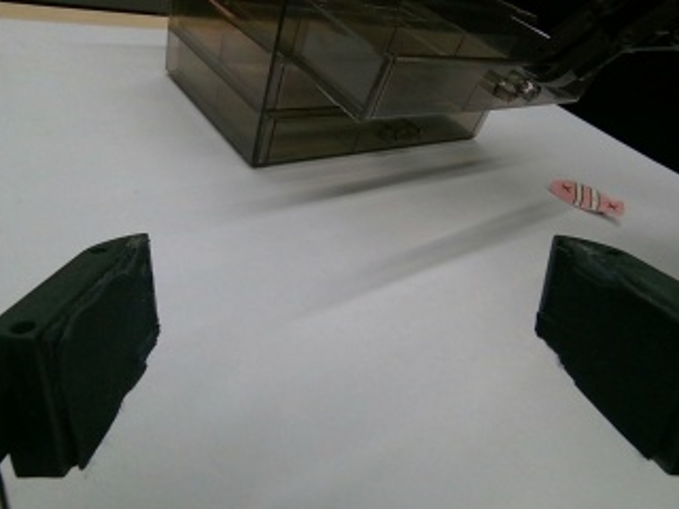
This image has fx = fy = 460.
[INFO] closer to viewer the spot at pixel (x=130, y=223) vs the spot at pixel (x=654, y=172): the spot at pixel (x=130, y=223)
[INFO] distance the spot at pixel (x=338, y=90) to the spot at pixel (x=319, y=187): 7.5 centimetres
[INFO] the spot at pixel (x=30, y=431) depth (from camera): 6.2 centimetres
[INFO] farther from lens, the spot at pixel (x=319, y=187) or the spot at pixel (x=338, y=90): the spot at pixel (x=319, y=187)
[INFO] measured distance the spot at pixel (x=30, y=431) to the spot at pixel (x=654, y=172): 59.6 centimetres
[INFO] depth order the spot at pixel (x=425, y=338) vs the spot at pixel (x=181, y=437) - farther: the spot at pixel (x=425, y=338)
